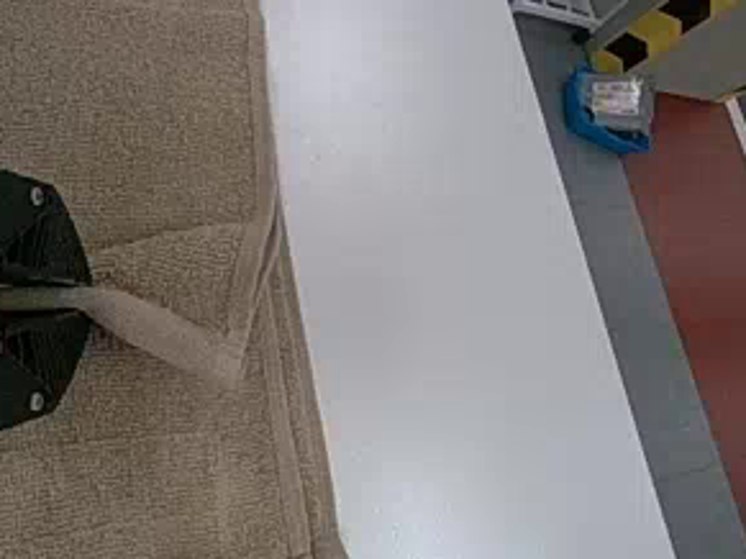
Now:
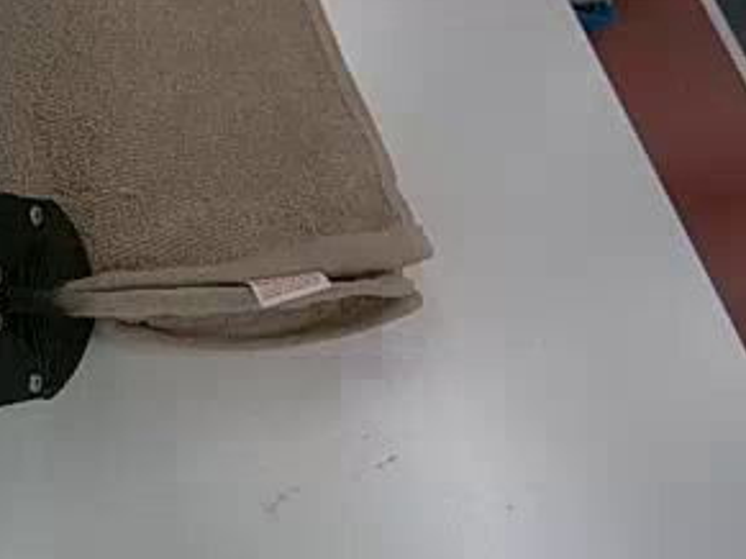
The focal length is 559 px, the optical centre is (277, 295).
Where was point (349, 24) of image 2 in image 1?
[332, 260]
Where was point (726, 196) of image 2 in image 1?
[738, 341]
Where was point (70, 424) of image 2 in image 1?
out of view
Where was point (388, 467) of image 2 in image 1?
out of view
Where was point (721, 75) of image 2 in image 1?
out of view
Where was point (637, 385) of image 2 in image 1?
out of view
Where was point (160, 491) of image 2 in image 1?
out of view
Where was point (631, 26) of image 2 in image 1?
[666, 156]
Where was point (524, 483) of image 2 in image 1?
out of view
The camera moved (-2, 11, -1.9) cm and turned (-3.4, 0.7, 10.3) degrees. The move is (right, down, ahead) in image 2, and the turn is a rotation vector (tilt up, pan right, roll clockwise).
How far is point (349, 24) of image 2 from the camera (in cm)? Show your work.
In image 1: (332, 260)
Lens distortion: small
Without the rotation = (332, 260) rotated by (3.4, -0.7, -10.3) degrees = (315, 218)
Shift in y = 218 - 24 = 194 px
Pixels from centre = 218 - 295 = -77 px
Depth = (focal length · move down - pixels from centre · move ahead) / shift = (559 · 11 - (-77) · (-1.9)) / 194 = (6149 - 146.3) / 194 = 6002.7 / 194 = 30.9 cm
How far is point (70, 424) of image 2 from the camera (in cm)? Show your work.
In image 1: out of view, so can't triangulate
Depth by eye ≈ 19.4 cm
